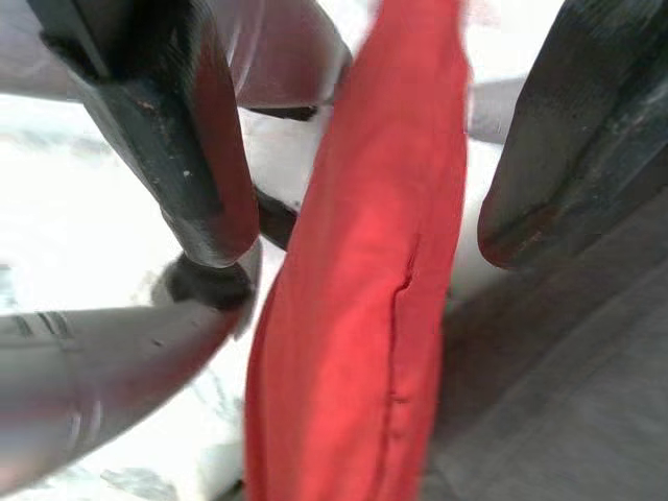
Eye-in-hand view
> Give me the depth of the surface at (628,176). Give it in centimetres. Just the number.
5.8
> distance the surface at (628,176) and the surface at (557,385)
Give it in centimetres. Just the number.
41.3
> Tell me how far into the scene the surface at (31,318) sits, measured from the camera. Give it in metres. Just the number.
0.263
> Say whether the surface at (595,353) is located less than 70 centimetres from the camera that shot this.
Yes
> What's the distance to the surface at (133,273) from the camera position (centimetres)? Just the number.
78.2
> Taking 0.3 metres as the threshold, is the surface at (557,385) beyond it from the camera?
Yes
